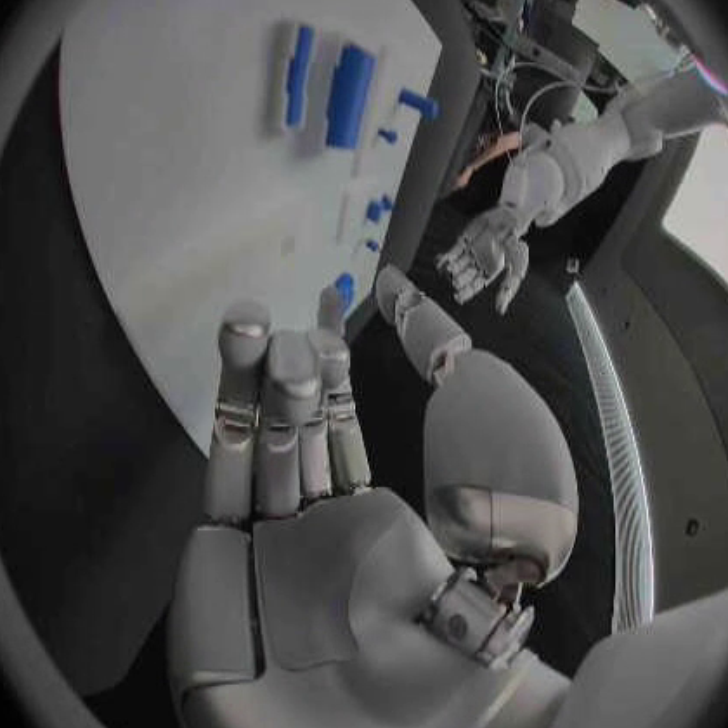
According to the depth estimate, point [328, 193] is 7.8 inches from the camera.
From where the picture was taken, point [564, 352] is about 57.0 inches away.
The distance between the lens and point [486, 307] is 58.2 inches.
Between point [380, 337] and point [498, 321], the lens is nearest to point [380, 337].
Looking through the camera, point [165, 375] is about 4.9 inches away.
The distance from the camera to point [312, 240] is 8.5 inches.
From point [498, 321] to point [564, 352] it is 27.5 inches.
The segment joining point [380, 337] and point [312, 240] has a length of 35.0 inches.
